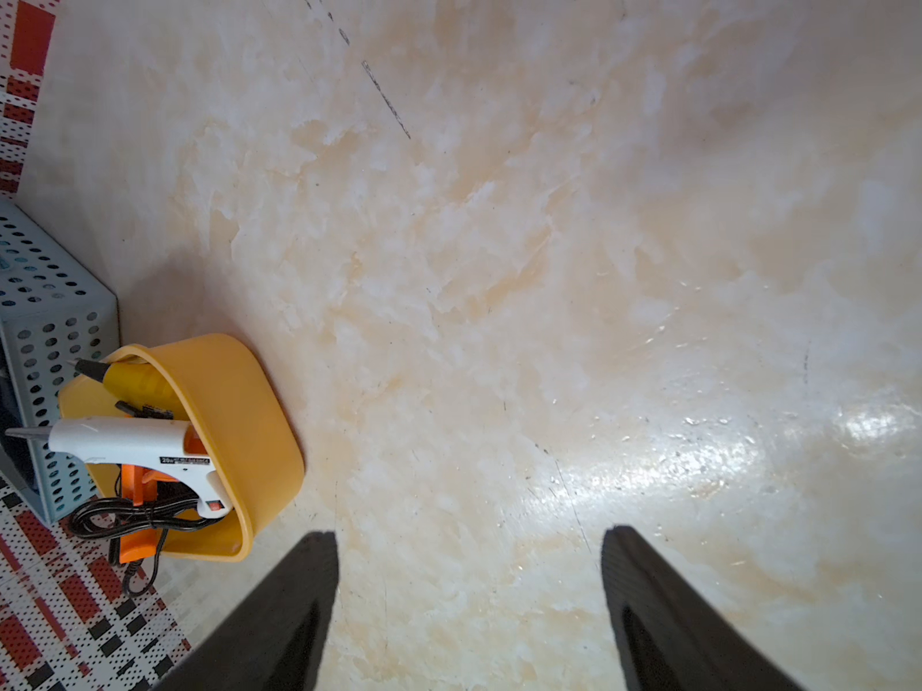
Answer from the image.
1. hmm, the white glue gun located at (147,442)... left of my hand or right?
Options: right | left
left
2. I'm aiming for the blue basket located at (52,308): left or right from here?
Options: right | left
left
3. With 8 inches more along my pointing direction, would I still be short of the blue basket located at (52,308)?
Options: No | Yes
Yes
